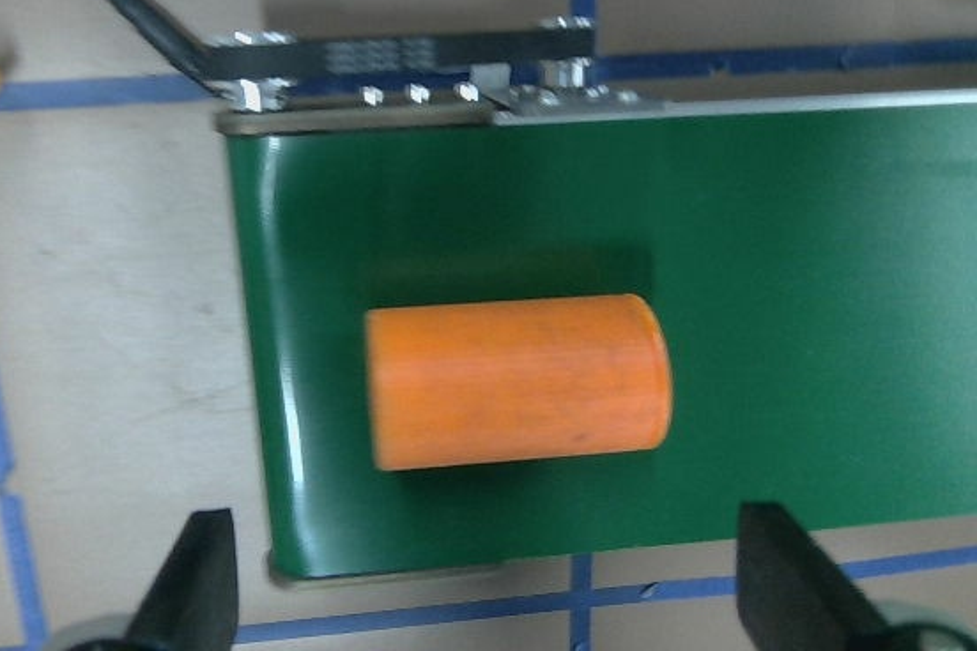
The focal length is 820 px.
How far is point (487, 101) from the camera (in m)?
0.245
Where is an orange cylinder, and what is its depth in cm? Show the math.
Pixel: (561, 375)
Endpoints: (368, 390), (669, 372)
Size in the image = sqrt((669 - 368)**2 + (390 - 372)**2) = 302 px
Actual size ~ 8.4 cm
Depth = focal length * actual size / size in the image = 820 * 8.4 / 302 = 22.8 cm
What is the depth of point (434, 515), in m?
0.272
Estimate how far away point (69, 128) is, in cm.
29.9
